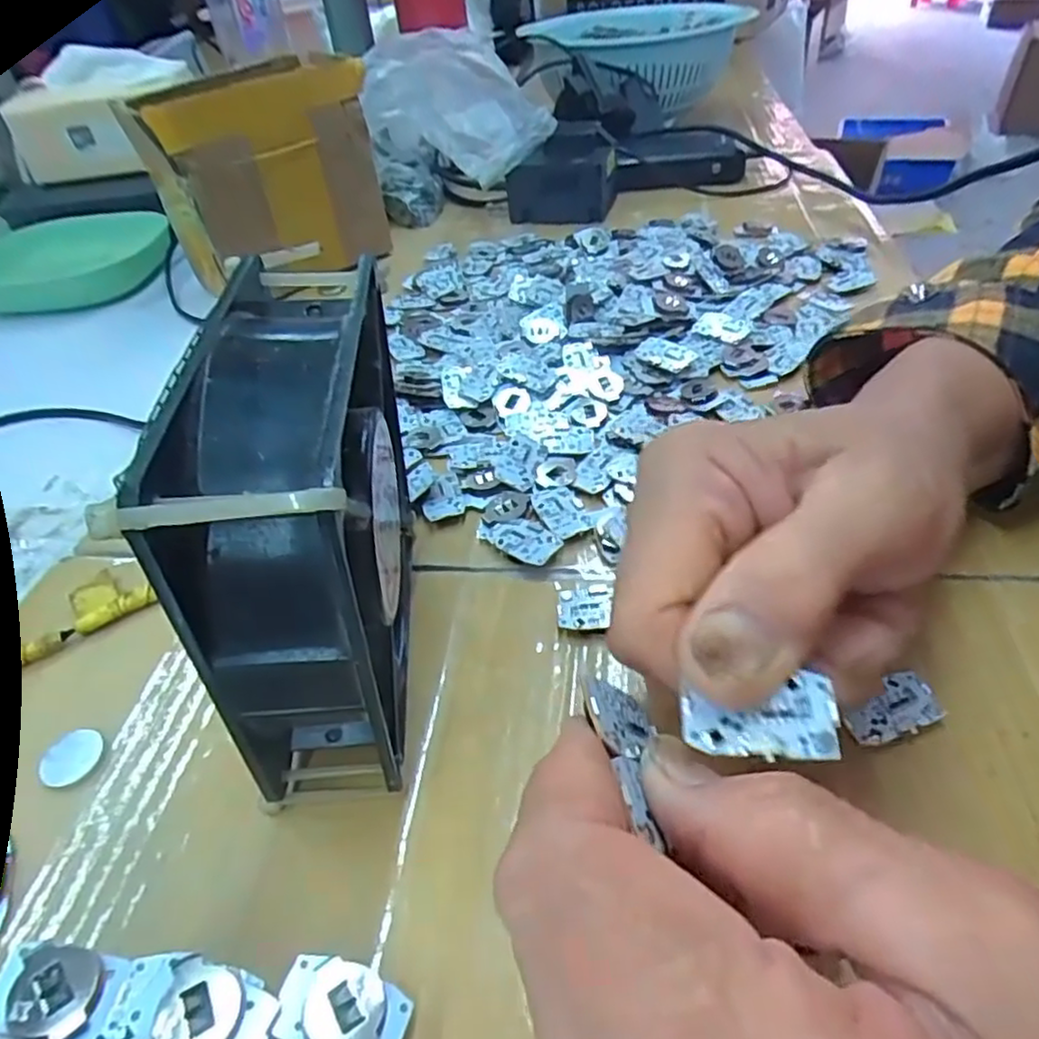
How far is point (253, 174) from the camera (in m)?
0.419
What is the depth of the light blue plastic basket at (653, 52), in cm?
70.5
